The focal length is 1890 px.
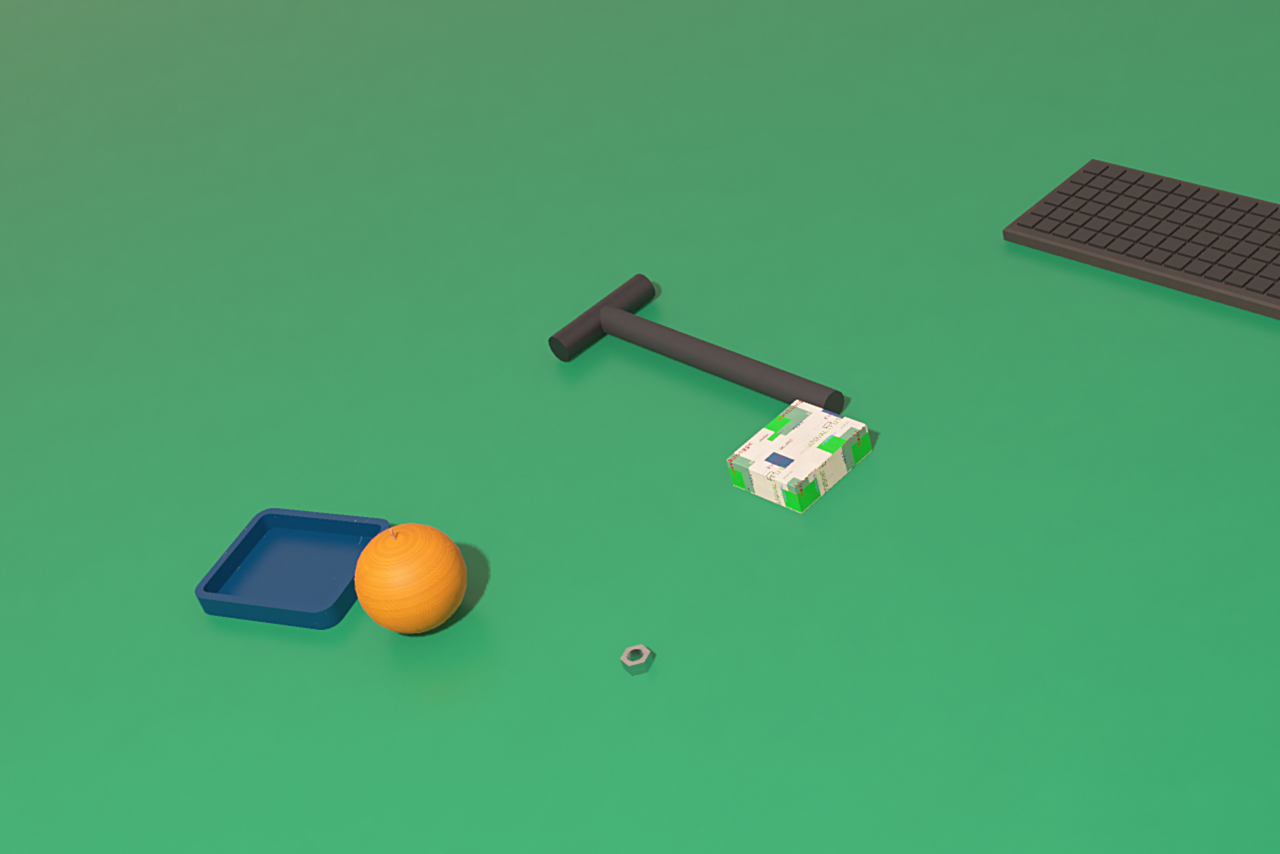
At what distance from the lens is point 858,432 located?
146.0 cm

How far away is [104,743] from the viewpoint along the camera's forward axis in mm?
1429

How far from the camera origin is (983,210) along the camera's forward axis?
1.721 m

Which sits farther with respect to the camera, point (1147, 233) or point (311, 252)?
point (311, 252)

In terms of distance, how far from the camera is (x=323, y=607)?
4.805 ft

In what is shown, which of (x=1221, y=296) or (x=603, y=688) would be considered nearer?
(x=603, y=688)

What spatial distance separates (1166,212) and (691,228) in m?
0.453

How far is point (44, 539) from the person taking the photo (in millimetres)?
1674

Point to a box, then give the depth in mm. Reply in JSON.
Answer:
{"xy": [799, 455], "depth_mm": 1453}

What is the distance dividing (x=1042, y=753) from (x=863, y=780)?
114 millimetres

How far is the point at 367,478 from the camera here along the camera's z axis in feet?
5.328

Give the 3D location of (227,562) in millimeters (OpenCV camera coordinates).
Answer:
(-338, 111, 1550)

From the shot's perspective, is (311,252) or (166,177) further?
(166,177)

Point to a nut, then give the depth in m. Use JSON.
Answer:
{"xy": [636, 655], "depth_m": 1.353}

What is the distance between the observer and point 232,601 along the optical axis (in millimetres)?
1500

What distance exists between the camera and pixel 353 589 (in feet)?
4.879

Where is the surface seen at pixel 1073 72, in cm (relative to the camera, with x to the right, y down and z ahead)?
(43.2, -35.3, 188.5)

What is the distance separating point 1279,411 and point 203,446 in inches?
36.76

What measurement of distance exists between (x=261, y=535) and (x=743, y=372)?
0.426 metres
